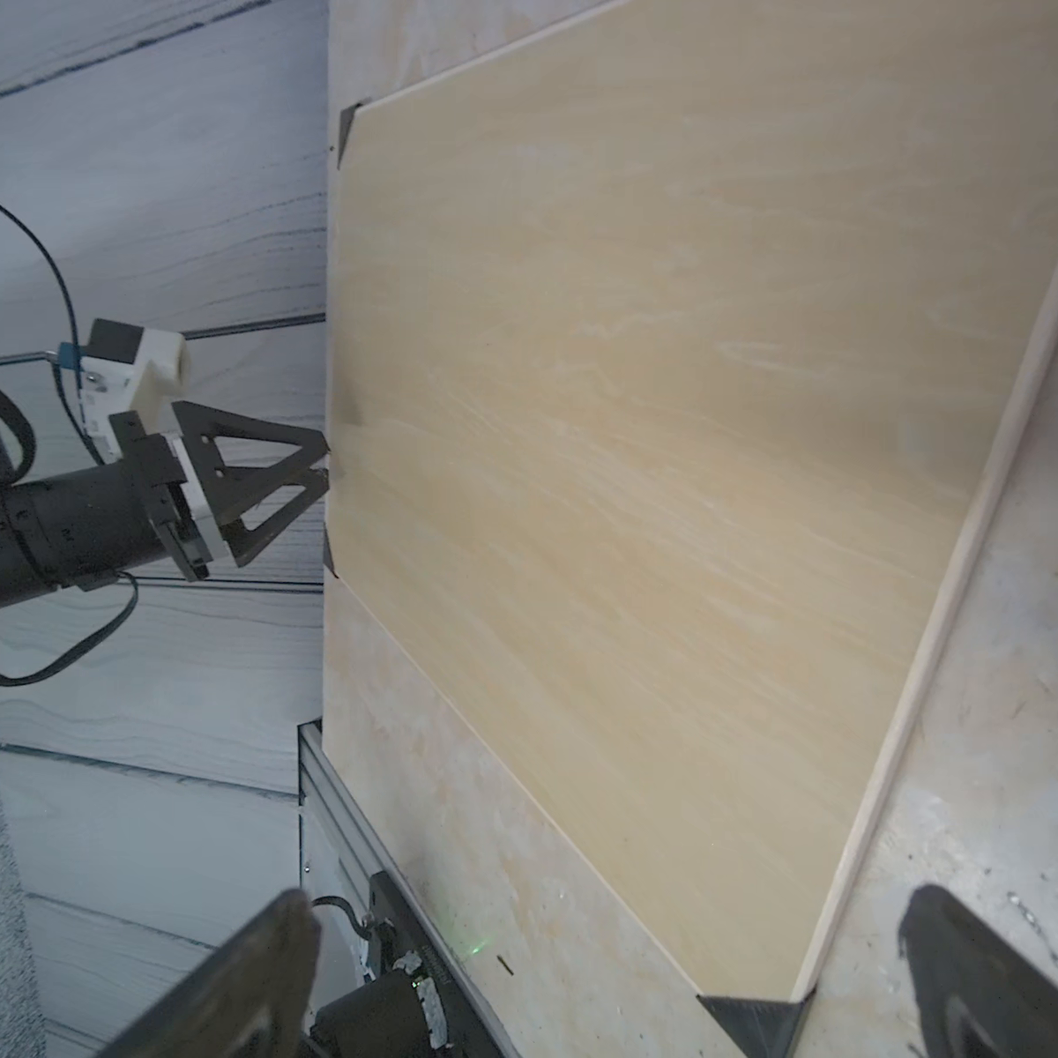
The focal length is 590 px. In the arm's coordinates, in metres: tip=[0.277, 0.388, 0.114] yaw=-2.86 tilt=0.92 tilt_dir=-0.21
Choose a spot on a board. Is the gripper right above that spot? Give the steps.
Board: pixel (710, 240)
Going straight down, the gripper lands at: (894, 745)
Offset right in the picture ≈ -0.065 m
Offset up in the picture ≈ 0.141 m
Picture right, in the arm's axes = (cos(yaw), sin(yaw)) = (cos(-2.86), sin(-2.86)) = (-0.961, -0.278)
Picture up, in the arm's axes = (-sin(yaw), cos(yaw)) = (0.278, -0.961)
Move = offset right · picture right + offset up · picture up = -0.065 · (-0.961, -0.278) + 0.141 · (0.278, -0.961) = (0.102, -0.117) m
New position = tip + move = (0.277, 0.388) + (0.102, -0.117) = (0.379, 0.271) m
Length of the move = √(0.102² + (-0.117)²) = 0.155 m
Lined up (within 0.02 m)? 0.155 ≥ 0.02, so no
